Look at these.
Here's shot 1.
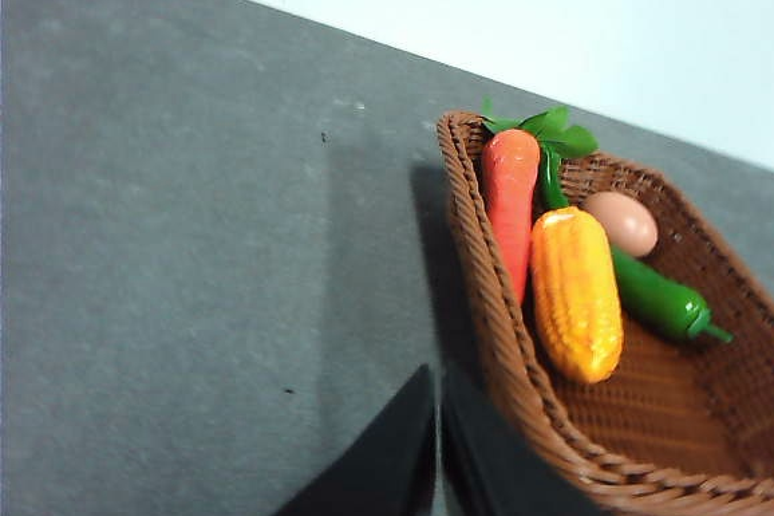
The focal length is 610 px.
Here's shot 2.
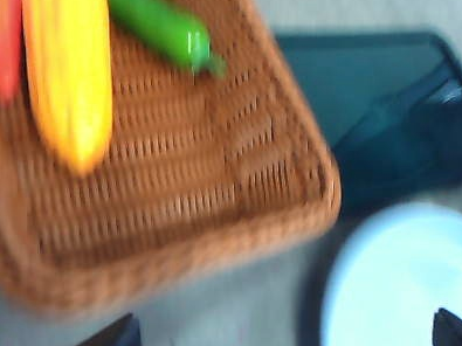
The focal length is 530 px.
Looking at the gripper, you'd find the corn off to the left in this shot.
